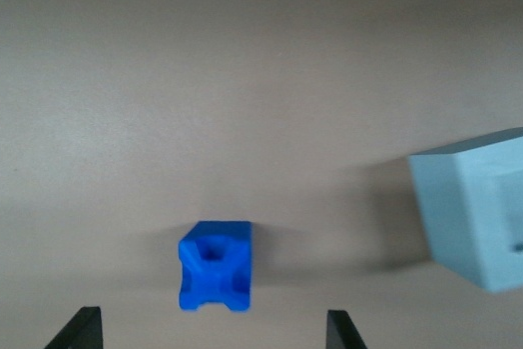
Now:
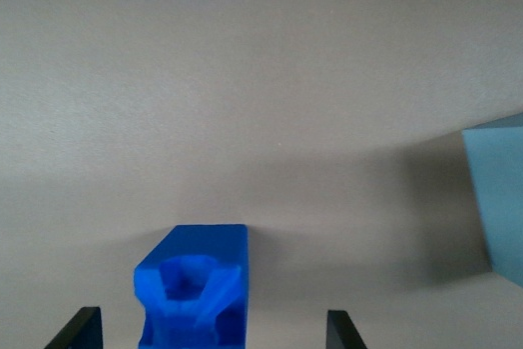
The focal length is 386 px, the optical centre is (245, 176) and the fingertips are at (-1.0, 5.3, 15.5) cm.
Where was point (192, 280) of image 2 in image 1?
[215, 252]
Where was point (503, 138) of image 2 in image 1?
[438, 163]
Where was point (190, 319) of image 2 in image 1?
[215, 275]
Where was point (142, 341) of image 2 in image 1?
[182, 290]
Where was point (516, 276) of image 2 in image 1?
[452, 266]
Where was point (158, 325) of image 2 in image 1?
[194, 278]
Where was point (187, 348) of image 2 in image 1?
[213, 294]
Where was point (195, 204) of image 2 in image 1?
[213, 205]
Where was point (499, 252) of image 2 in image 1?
[439, 249]
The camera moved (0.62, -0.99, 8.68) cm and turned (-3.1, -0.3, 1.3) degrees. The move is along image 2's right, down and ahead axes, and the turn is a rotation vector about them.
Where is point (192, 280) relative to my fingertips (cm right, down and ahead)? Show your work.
In image 1: (215, 252)
Lens distortion: small
With the camera's turn undone = (215, 252) rotated by (3.1, 0.3, -1.3) degrees = (219, 231)
Shift in y = 231 - 280 = -49 px
Pixels from centre = 231 - 176 = 55 px
Depth = (focal length * move down - pixels from centre * move ahead) / shift = (386 * (-0.99) - 55 * 8.68) / (-49) = (-382.14 - 477.4) / (-49) = -859.54 / (-49) = 17.5 cm
Right of the camera = (x - centre x) * depth / focal length = (192 - 245) * 17.5 / 386 = -2.4 cm
Down from the camera = (y - centre y) * depth / focal length = (280 - 176) * 17.5 / 386 = 4.7 cm
From the fingertips = (right, down, depth) - fingertips = (-2.4, 4.7, 17.5) - (-1.0, 5.3, 15.5) = (-1.4, -0.6, 2.0) cm
Between the fingers? no
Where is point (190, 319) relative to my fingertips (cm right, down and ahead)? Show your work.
In image 1: (215, 275)
Lens distortion: small
With the camera's turn undone = (215, 275) rotated by (3.1, 0.3, -1.3) degrees = (219, 254)
Shift in y = 254 - 319 = -65 px
Pixels from centre = 254 - 176 = 78 px
Depth = (focal length * move down - pixels from centre * move ahead) / shift = (386 * (-0.99) - 78 * 8.68) / (-65) = (-382.14 - 677.04) / (-65) = -1059.18 / (-65) = 16.3 cm
Right of the camera = (x - centre x) * depth / focal length = (190 - 245) * 16.3 / 386 = -2.3 cm
Down from the camera = (y - centre y) * depth / focal length = (319 - 176) * 16.3 / 386 = 6.0 cm
From the fingertips = (right, down, depth) - fingertips = (-2.3, 6.0, 16.3) - (-1.0, 5.3, 15.5) = (-1.3, 0.7, 0.8) cm
Between the fingers? maybe
